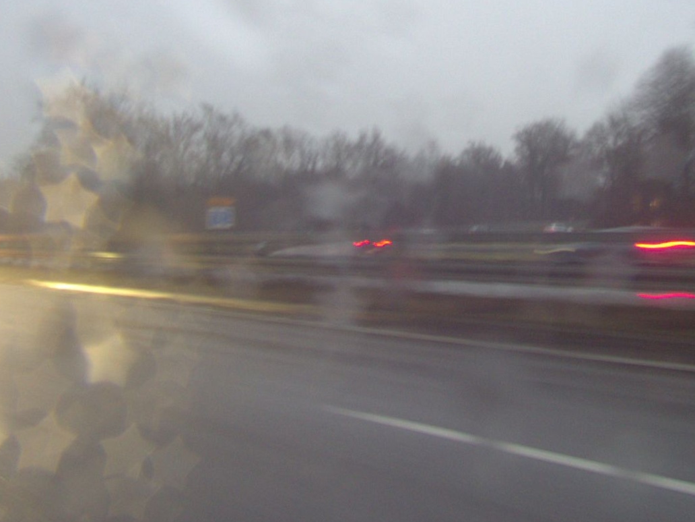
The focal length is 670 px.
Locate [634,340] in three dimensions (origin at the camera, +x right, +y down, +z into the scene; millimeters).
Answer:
(3611, 976, 8352)

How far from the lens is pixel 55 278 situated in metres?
20.2

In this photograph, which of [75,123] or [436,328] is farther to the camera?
[75,123]

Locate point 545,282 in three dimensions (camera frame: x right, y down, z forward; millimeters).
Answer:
(2994, 321, 10022)

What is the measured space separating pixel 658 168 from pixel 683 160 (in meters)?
0.33

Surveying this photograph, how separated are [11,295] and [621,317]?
14.5 metres

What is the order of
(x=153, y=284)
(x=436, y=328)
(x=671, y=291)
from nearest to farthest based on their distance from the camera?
1. (x=671, y=291)
2. (x=436, y=328)
3. (x=153, y=284)

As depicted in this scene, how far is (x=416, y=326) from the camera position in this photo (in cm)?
1051

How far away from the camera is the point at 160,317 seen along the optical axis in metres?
12.0

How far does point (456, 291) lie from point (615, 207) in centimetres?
313

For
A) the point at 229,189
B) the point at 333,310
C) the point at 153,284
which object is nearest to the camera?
the point at 333,310

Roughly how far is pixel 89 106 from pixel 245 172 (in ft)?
120

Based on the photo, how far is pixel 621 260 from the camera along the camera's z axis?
9570 millimetres

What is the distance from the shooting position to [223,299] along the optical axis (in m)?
14.1

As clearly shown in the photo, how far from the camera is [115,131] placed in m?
64.7

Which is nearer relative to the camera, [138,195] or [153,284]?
[153,284]

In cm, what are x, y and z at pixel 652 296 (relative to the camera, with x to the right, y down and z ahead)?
(416, 47, 902)

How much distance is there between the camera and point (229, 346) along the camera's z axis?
41.1 metres

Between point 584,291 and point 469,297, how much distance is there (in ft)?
6.12

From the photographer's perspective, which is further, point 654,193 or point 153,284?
point 153,284

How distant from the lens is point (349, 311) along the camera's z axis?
11600 millimetres

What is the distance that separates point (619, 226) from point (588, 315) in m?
1.34

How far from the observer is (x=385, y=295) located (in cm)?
1285
